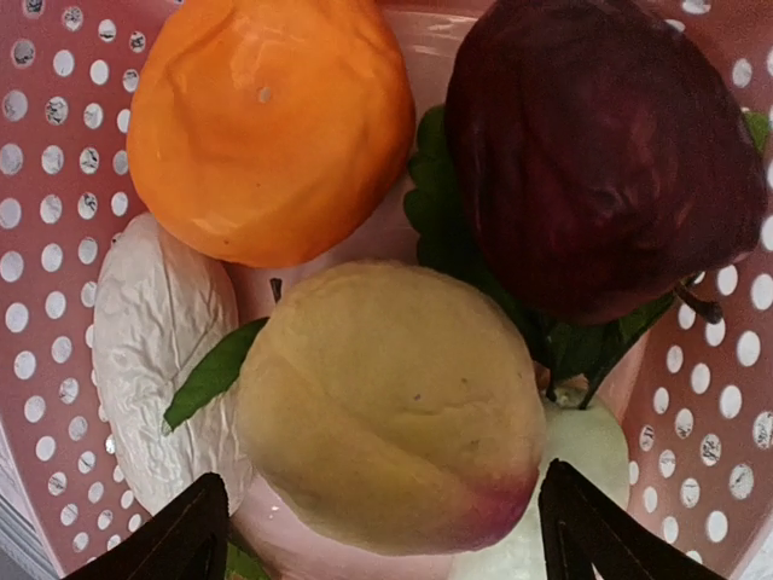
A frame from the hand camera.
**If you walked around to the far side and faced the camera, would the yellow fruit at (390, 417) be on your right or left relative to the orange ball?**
left

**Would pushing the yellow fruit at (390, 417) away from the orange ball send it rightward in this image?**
yes

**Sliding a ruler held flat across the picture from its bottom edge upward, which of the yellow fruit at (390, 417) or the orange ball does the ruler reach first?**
the yellow fruit

